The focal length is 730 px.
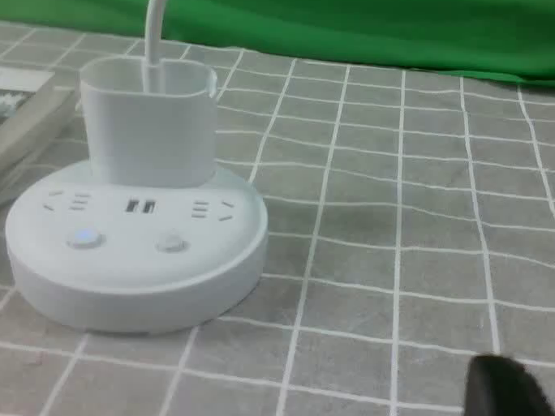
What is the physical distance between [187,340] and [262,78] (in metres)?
0.327

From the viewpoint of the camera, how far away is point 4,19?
714 mm

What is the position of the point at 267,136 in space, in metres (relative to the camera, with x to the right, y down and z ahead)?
(-0.007, -0.052, 0.532)

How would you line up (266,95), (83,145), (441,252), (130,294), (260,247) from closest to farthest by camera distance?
(130,294)
(260,247)
(441,252)
(83,145)
(266,95)

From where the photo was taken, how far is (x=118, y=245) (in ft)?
1.175

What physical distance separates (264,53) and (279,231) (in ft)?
0.925

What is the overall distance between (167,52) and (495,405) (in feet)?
1.949

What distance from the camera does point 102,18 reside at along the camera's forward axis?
69.7cm

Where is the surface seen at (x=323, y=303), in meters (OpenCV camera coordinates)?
(0.024, 0.049, 0.378)

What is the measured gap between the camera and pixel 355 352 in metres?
0.349

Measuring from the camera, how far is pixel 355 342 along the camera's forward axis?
0.355 meters

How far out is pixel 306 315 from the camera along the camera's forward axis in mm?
369

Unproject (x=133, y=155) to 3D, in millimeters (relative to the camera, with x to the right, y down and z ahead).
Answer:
(-78, -29, 398)

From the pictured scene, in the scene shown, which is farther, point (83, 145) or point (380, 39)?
point (380, 39)

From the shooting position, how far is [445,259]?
16.48 inches

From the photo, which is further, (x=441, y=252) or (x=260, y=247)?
(x=441, y=252)

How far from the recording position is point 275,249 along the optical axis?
41.5cm

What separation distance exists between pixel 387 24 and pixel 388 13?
0.011 meters

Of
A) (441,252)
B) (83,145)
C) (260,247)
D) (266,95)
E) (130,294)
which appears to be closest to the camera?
(130,294)

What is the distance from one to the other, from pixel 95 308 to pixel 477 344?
185 mm

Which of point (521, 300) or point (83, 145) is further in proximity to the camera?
point (83, 145)

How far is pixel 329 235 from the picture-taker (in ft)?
1.414

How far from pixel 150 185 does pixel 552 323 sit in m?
0.225
